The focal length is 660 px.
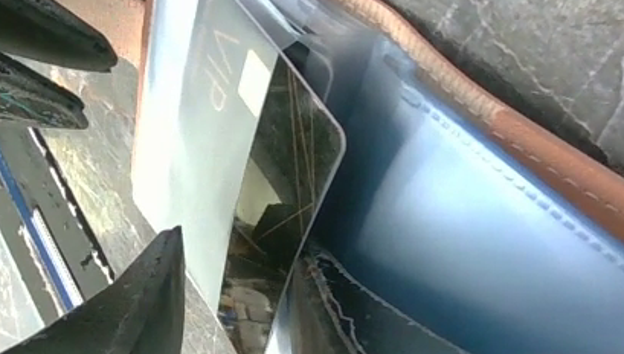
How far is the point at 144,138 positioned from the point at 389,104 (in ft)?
0.26

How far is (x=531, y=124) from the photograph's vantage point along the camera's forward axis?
0.10 m

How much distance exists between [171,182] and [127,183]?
76 mm

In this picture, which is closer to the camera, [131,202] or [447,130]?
[447,130]

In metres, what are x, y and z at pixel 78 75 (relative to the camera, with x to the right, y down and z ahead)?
(-0.087, -0.038, 0.236)

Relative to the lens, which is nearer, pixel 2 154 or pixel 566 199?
pixel 566 199

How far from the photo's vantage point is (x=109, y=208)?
250mm

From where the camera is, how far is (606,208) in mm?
96

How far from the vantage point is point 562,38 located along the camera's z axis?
9.9 centimetres

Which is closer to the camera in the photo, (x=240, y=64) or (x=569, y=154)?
(x=569, y=154)

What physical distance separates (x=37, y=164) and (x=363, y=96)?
0.23 metres

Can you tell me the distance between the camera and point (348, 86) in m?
0.12

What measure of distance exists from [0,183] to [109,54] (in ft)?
0.69

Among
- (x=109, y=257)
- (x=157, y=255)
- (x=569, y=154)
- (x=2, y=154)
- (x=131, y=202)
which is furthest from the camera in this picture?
(x=2, y=154)

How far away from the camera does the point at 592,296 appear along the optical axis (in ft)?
0.31

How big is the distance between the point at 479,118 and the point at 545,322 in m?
0.03

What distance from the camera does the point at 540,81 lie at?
0.10m

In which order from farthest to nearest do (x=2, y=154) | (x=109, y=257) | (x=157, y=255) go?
(x=2, y=154), (x=109, y=257), (x=157, y=255)

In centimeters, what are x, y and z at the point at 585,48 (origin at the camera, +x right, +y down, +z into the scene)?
(3.8, -1.8, 9.7)

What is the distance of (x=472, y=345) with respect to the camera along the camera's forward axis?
4.38 inches

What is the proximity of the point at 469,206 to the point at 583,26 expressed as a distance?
1.21 inches

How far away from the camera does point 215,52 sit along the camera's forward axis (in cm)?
13.4

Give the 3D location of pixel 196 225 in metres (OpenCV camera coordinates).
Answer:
(-0.027, 0.011, 0.151)
